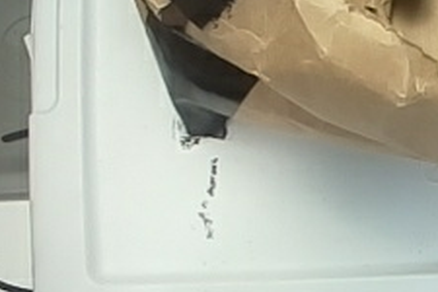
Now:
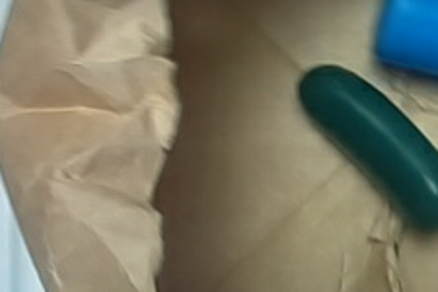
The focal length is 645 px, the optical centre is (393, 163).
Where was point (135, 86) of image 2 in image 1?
out of view
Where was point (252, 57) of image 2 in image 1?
out of view
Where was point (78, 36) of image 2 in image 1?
out of view
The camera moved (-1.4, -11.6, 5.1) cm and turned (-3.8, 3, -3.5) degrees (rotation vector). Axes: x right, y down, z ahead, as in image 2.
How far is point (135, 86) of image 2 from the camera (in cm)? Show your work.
Match in image 1: out of view, so can't triangulate
Estimated depth ~ 14.3 cm
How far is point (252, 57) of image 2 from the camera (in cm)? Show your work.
Match in image 1: out of view, so can't triangulate
Estimated depth ~ 24.1 cm
